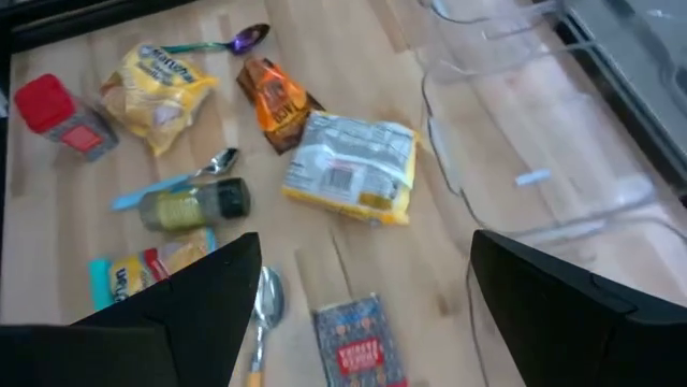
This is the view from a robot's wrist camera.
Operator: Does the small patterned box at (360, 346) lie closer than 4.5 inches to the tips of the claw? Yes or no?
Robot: no
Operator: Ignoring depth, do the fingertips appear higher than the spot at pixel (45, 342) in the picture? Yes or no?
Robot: yes
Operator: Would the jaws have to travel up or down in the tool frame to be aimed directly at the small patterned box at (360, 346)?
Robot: down
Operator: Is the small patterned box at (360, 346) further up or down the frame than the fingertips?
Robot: down
